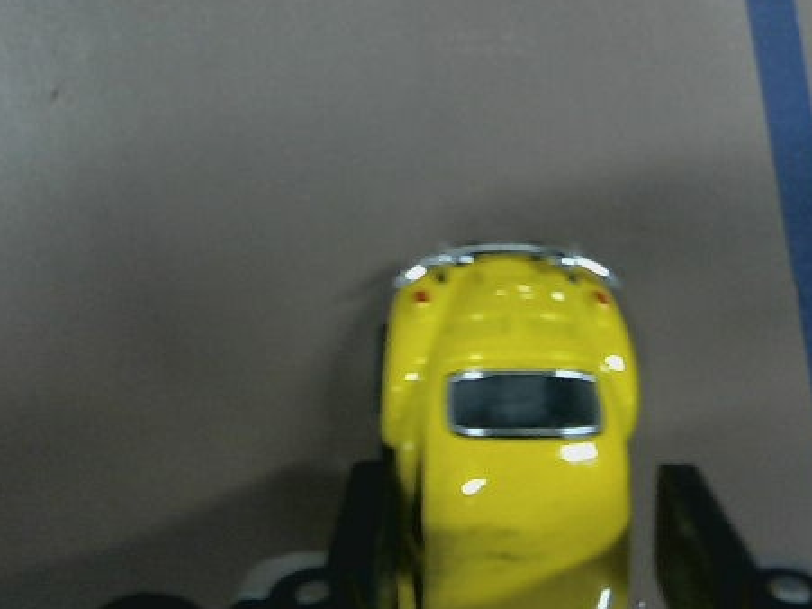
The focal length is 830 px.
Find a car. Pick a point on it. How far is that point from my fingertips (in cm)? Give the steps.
Where the fingertips would meet: at (523, 512), depth ≈ 16.0 cm
Car: at (512, 366), depth ≈ 14.4 cm
Ahead = object depth − fingertip depth = 14.4 − 16.0 = -1.6 cm
Right of the fingertips ≈ -0.3 cm
Down from the fingertips ≈ -3.1 cm
Straight-line distance = √(ahead² + right² + down²) = √((-1.6)² + (-0.3)² + (-3.1)²) = 3.5 cm
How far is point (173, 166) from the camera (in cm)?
17.3
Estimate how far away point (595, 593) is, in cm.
11.1
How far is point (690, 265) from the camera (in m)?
0.189
